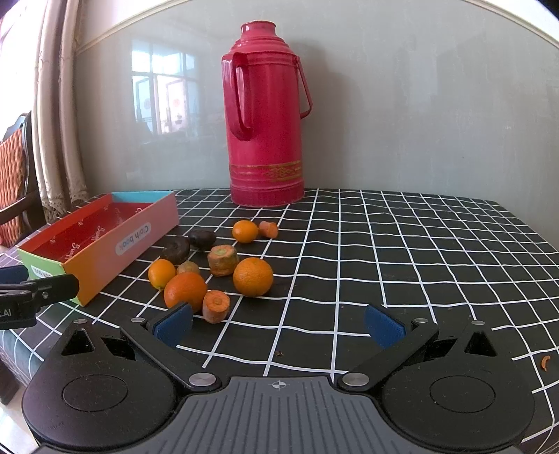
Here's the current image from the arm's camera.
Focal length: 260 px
Q: How far does the surface at column 197, row 306 lie from the point of view of this shot? No need to be exact.
A: 9 inches
Q: how much deeper in the frame is the surface at column 240, row 210 than the surface at column 430, row 234
No need to be exact.
A: 4 inches
Q: What depth would a depth sensor at the camera report for the surface at column 256, row 162? No need to be exact.
A: 17 inches
Q: Quick sanity check: the surface at column 118, row 52 more than 46 inches out from the camera? Answer yes or no.
A: no
Q: Give me the range from the camera to the surface at column 453, row 58. No need to be exact.
A: 15 inches
Q: How far do you reckon the surface at column 240, row 210 is from the surface at column 118, row 52? No need to be exact.
A: 25 inches
